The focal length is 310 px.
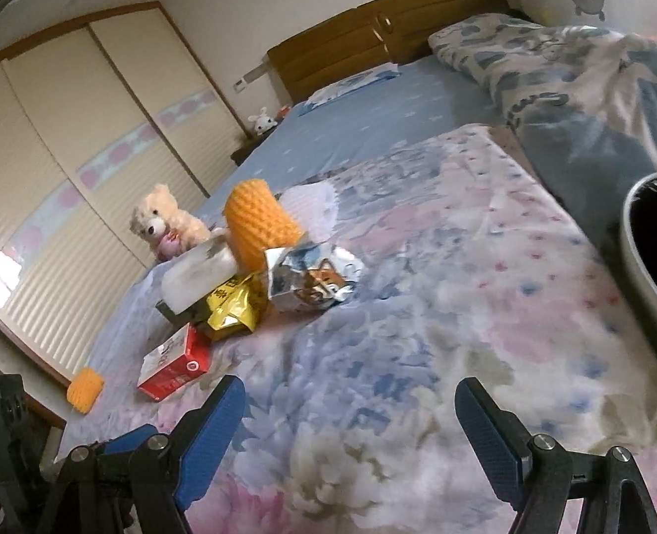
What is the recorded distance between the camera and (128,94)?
1.500m

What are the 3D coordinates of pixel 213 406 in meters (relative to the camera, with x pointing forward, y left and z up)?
(0.089, 0.039, -0.045)

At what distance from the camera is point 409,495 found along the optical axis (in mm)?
110

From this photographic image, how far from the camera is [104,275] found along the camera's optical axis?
4.210 feet

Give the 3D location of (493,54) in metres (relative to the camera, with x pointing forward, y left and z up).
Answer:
(0.692, -0.498, 0.692)

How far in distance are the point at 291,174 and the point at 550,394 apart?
0.872 m

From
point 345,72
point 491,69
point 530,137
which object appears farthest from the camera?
point 345,72

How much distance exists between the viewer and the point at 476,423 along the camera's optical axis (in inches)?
3.17

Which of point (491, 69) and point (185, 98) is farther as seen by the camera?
point (185, 98)

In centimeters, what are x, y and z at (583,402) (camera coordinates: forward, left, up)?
(9.5, -11.8, -6.0)

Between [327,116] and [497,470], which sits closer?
[497,470]

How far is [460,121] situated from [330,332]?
2.098 feet

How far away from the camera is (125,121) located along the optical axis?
4.898 feet

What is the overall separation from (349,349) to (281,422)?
0.222ft

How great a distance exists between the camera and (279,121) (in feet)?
7.407

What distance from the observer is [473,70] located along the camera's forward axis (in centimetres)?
79.1

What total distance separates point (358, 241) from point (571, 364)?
212mm

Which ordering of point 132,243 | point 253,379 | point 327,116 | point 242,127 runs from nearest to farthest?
point 253,379 → point 327,116 → point 132,243 → point 242,127

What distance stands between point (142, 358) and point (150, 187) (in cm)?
165.9

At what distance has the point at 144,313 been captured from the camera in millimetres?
495

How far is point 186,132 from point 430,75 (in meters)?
1.701

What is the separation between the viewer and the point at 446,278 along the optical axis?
0.652 ft

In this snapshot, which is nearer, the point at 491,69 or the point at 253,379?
the point at 253,379
